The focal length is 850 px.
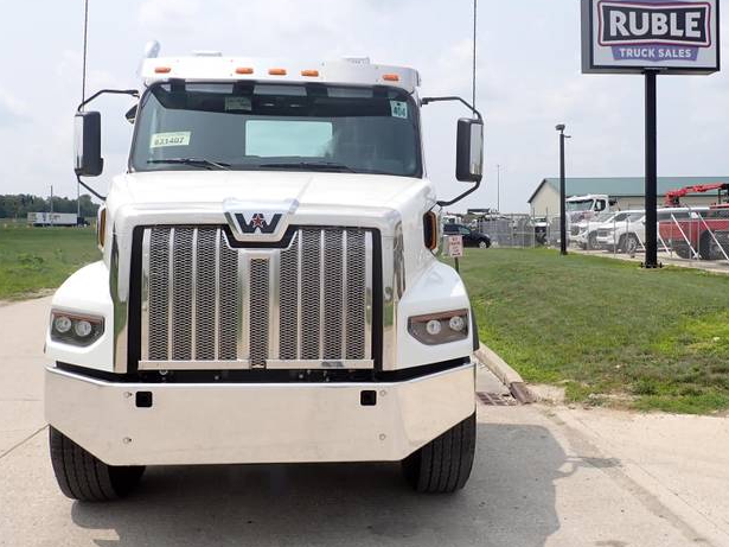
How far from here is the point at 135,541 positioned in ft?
15.0

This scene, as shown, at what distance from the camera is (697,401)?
738cm

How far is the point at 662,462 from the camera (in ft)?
19.2

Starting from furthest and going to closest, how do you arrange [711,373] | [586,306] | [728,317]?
[586,306] > [728,317] > [711,373]

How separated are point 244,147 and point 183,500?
7.41 feet

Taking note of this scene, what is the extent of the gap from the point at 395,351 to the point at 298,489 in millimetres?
1576

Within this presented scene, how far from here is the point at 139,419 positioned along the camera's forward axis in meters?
4.22

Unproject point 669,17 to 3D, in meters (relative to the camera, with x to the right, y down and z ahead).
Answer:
(8.15, -6.84, 22.28)

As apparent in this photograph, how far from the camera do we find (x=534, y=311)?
13.3 m

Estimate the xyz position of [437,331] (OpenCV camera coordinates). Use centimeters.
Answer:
(39, 31, 452)

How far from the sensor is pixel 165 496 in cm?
535

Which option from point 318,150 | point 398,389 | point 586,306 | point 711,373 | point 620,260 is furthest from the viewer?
point 620,260

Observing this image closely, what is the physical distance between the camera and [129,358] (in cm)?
432

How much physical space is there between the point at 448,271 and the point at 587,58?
18.8 metres

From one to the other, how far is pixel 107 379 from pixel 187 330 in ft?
1.54

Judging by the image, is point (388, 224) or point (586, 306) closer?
point (388, 224)

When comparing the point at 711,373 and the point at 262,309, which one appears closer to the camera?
the point at 262,309

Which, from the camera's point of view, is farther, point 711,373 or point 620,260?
point 620,260

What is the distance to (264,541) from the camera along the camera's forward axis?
179 inches

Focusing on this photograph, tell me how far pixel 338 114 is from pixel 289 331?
207cm

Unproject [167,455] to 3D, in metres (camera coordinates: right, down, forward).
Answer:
(-0.96, 0.89, 4.25)

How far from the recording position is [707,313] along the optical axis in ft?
34.4

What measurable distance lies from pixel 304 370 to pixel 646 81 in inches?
808
